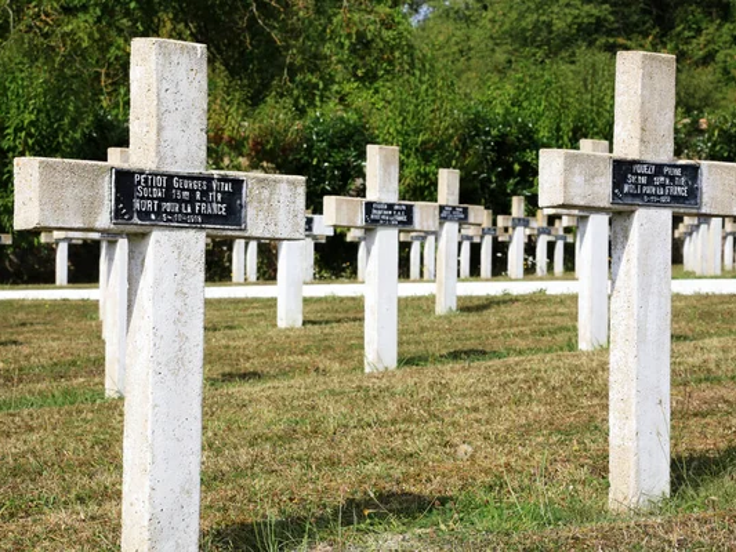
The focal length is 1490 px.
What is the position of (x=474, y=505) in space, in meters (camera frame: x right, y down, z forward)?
(0.51, 1.09, 7.08)

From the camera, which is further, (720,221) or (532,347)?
(720,221)

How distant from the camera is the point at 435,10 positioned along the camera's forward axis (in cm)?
5848

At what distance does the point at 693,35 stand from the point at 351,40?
25.2m

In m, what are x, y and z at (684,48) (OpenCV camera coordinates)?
(9.90, -7.11, 46.52)

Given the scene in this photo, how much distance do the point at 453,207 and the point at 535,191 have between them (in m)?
14.3

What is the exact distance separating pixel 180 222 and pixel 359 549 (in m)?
1.52

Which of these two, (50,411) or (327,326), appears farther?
(327,326)

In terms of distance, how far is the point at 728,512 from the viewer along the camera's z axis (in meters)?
6.39

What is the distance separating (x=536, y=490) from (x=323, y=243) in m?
23.7

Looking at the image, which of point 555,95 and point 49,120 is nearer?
point 49,120

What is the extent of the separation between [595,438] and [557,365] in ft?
10.4

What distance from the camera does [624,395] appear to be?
7.26 m

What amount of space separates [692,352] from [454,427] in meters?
3.98

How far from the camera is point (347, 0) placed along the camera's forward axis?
2544 cm

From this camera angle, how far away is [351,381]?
1163 centimetres

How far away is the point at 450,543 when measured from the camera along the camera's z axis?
5.94 m

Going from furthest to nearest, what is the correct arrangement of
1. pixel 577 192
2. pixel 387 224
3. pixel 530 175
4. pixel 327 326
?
1. pixel 530 175
2. pixel 327 326
3. pixel 387 224
4. pixel 577 192

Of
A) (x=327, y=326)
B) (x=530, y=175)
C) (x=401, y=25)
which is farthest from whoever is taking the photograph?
(x=530, y=175)

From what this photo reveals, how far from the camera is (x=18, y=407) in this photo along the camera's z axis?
1104cm

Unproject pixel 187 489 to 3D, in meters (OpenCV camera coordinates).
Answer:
(-0.74, 0.87, 6.06)

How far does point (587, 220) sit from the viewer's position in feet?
48.5

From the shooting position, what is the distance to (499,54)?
4747 centimetres
